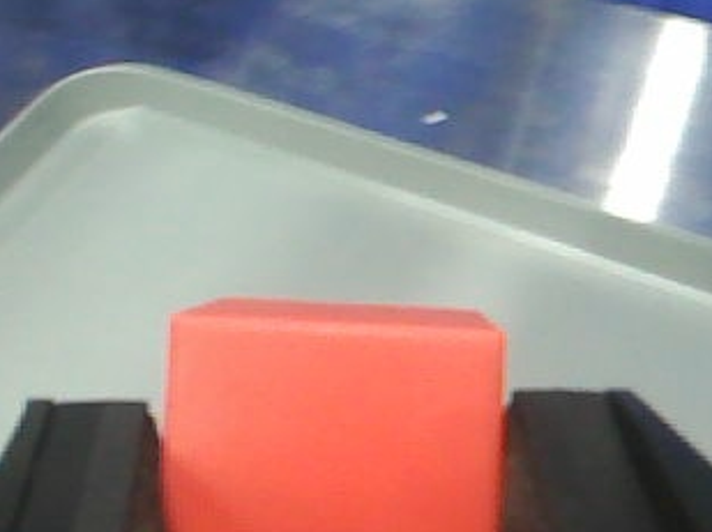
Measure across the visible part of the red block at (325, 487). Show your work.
Real span ≈ 3.2 cm
Edges: (163, 483), (499, 493)
Apparent span = √((499 - 163)² + (493 - 483)²) = 336 px
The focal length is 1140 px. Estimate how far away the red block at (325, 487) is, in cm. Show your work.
Depth = focal length · real span / apparent span = 1140 · 3.2 / 336 = 10.9 cm
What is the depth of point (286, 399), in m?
0.109
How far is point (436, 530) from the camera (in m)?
0.108
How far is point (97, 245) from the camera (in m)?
0.394
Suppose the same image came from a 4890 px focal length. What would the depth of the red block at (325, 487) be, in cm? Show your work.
Depth = focal length · real span / apparent span = 4890 · 3.2 / 336 = 46.6 cm
